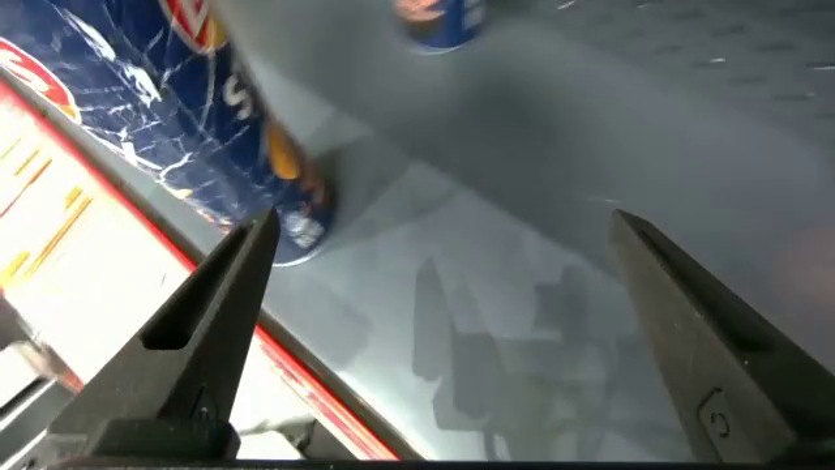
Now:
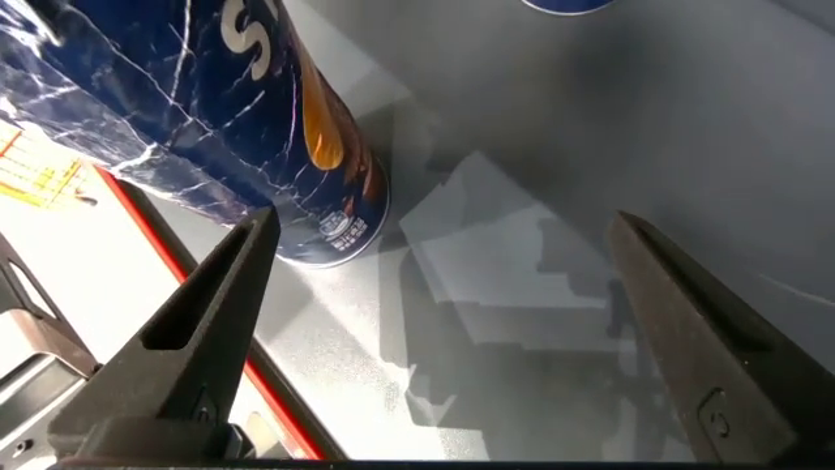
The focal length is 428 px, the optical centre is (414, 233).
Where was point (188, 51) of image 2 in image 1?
[211, 103]
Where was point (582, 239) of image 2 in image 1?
[480, 224]
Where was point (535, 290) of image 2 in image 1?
[450, 263]
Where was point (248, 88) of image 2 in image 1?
[239, 123]
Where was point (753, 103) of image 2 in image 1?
[588, 122]
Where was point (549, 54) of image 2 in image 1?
[449, 101]
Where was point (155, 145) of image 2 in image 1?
[191, 153]
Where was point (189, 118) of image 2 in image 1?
[209, 138]
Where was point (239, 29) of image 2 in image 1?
[234, 93]
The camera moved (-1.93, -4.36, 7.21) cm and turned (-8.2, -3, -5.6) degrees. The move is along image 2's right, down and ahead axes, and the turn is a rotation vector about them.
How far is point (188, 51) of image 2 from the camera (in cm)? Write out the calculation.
Match in image 1: (211, 103)
Lens distortion: small
With the camera's turn undone = (211, 103) rotated by (8.2, 3, 5.6) degrees = (244, 17)
Disparity in x = 244 - 188 = 56 px
Pixels from centre = 244 - 414 = -170 px
Depth = (focal length · move right - pixels from centre · move ahead) / disparity = (428 · (-1.93) - (-170) · 7.21) / 56 = (-826.04 - (-1225.7)) / 56 = 399.66 / 56 = 7.1 cm
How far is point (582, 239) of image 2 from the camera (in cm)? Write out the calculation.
Match in image 1: (480, 224)
Lens distortion: small
With the camera's turn undone = (480, 224) rotated by (8.2, 3, 5.6) degrees = (508, 170)
Disparity in x = 508 - 582 = -74 px
Pixels from centre = 508 - 414 = 94 px
Depth = (focal length · move right - pixels from centre · move ahead) / disparity = (428 · (-1.93) - 94 · 7.21) / (-74) = (-826.04 - 677.74) / (-74) = -1503.78 / (-74) = 20.3 cm
